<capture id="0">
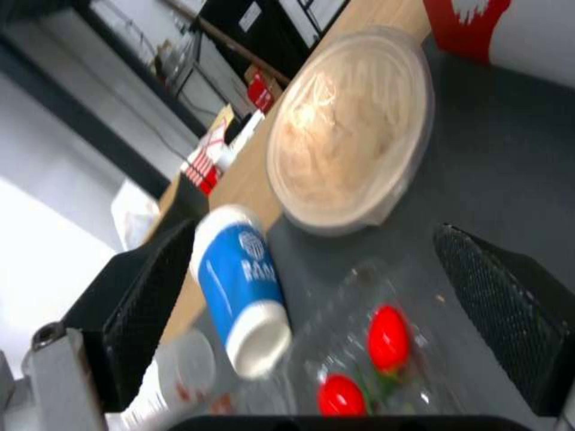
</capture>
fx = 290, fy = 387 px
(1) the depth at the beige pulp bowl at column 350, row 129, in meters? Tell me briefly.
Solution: Maybe 0.318 meters.
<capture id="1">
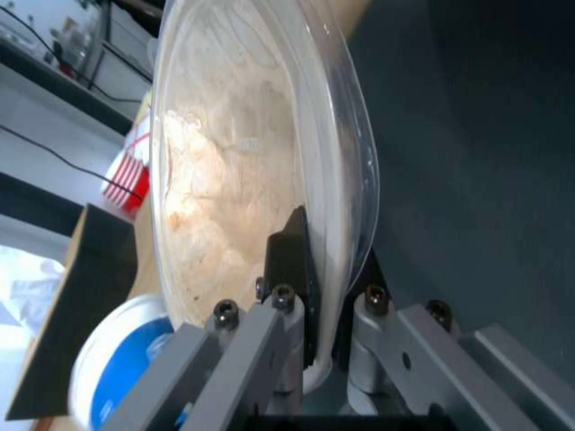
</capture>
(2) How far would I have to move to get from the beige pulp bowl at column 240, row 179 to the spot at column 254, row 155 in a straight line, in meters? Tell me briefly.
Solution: That's roughly 0.014 meters.
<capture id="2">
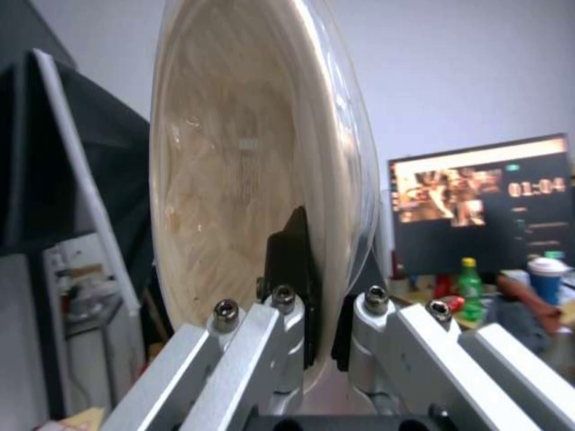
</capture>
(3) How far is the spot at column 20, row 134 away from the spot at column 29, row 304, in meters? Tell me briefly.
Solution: ~0.464 meters
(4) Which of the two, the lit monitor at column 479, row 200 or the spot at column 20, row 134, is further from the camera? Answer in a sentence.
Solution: The farther one is the lit monitor at column 479, row 200.
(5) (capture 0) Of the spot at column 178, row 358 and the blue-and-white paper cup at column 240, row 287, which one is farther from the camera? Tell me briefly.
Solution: The spot at column 178, row 358 is further away.
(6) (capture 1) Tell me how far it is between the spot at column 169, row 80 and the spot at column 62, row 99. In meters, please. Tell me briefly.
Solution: It's about 0.943 meters.
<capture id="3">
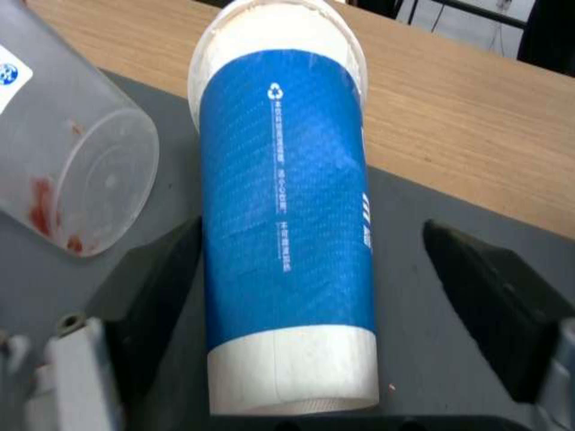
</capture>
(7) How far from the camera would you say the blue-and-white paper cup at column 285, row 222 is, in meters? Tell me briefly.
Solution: I'd estimate 0.095 meters.
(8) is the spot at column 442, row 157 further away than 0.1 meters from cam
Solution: yep
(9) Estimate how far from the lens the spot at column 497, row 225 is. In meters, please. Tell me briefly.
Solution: 0.202 meters.
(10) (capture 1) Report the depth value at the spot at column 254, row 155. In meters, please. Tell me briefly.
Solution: Around 0.171 meters.
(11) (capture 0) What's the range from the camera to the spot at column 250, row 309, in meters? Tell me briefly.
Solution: Estimated at 0.260 meters.
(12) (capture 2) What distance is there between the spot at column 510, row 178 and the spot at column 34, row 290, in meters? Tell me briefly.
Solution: About 1.684 meters, straight-line.
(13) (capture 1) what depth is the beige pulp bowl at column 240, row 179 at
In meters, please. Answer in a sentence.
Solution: The beige pulp bowl at column 240, row 179 sits about 0.176 meters away.
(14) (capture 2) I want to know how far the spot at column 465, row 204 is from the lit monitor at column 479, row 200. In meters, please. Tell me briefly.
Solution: ~0.047 meters
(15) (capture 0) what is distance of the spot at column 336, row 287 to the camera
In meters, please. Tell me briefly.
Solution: The depth is 0.272 meters.
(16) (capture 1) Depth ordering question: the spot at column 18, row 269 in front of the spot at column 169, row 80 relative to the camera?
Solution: nope
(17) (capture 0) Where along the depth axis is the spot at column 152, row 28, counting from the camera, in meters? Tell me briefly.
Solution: 2.070 meters.
